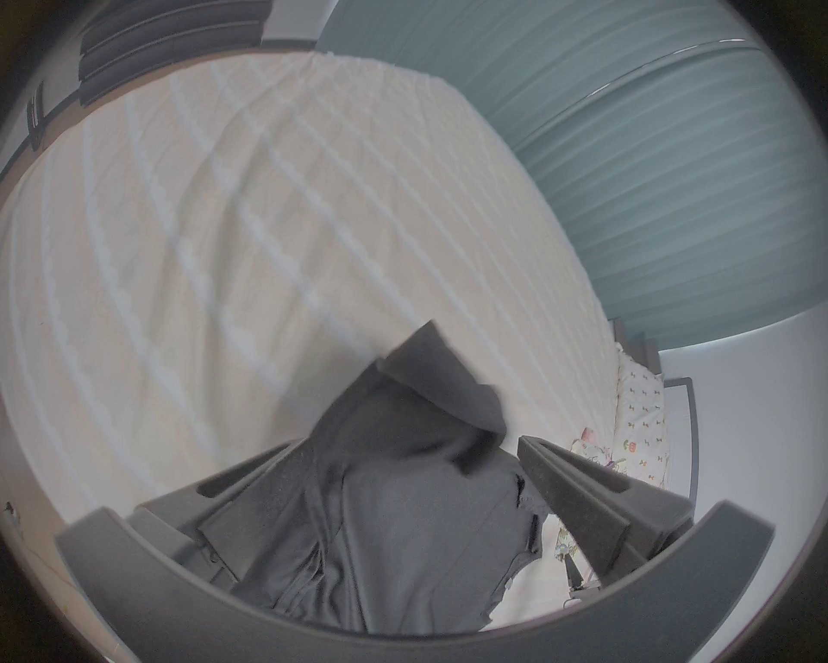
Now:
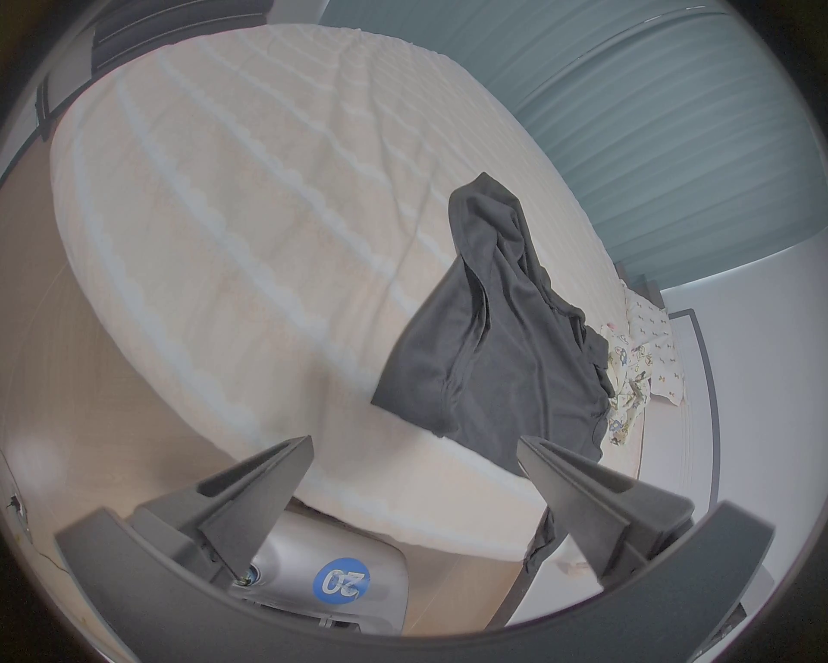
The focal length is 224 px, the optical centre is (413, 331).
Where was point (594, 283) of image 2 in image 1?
[576, 384]
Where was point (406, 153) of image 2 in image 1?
[257, 336]
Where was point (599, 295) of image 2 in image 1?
[580, 397]
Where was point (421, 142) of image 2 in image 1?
[299, 289]
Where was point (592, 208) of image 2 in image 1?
[596, 261]
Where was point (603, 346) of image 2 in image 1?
hidden
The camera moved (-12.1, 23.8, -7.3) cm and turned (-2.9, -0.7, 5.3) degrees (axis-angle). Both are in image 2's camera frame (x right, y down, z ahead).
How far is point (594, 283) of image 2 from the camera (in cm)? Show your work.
Same point in image 1: (576, 384)
Lens distortion: too large to triangulate
Depth by eye ≈ 61.1 cm
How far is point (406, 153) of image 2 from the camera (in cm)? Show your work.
Same point in image 1: (257, 336)
Lens distortion: too large to triangulate
Depth by eye ≈ 24.2 cm
